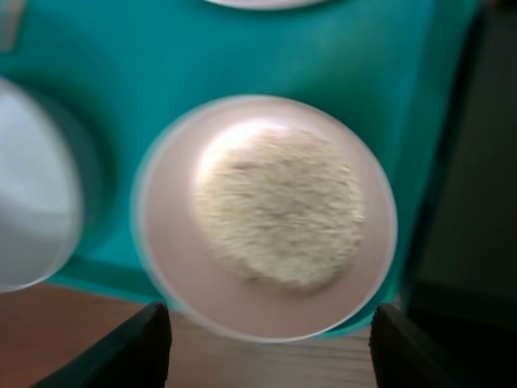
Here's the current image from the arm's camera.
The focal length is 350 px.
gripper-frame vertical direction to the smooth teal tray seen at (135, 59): up
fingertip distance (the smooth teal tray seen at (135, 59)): 17.1 cm
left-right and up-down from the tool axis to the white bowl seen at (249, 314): 1.1 cm left / 6.8 cm down
